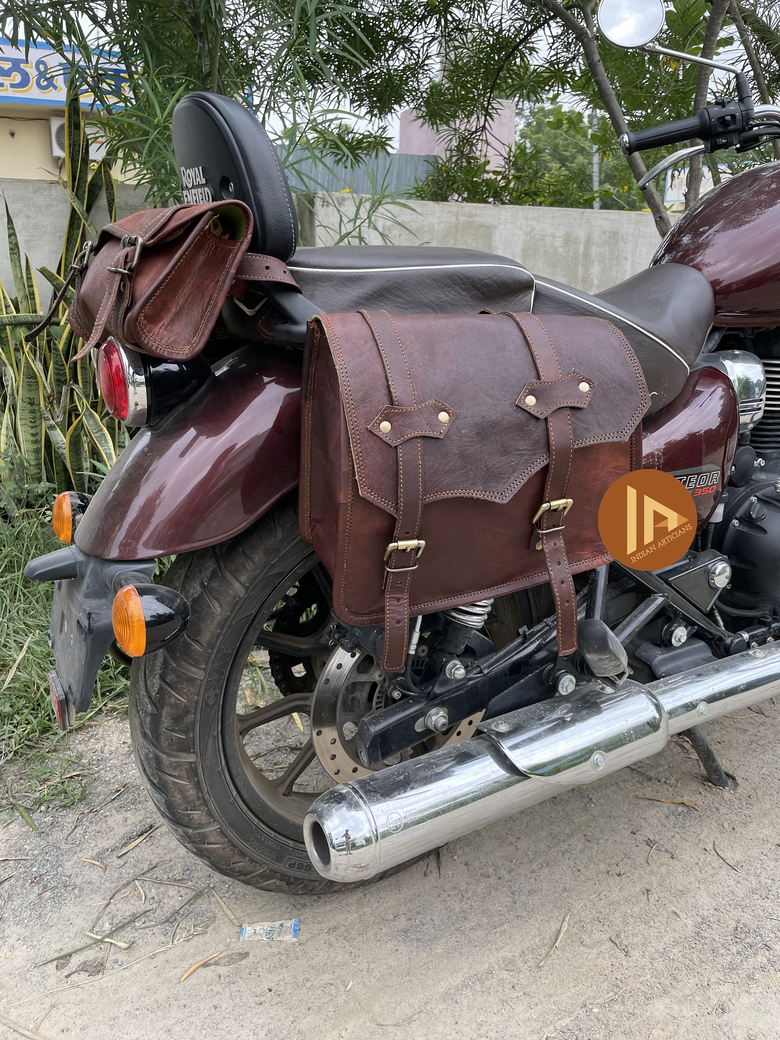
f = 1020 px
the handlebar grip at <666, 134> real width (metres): 0.031
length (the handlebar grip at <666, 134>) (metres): 0.131
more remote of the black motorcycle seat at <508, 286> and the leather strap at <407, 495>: black motorcycle seat
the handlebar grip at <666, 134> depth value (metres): 1.453
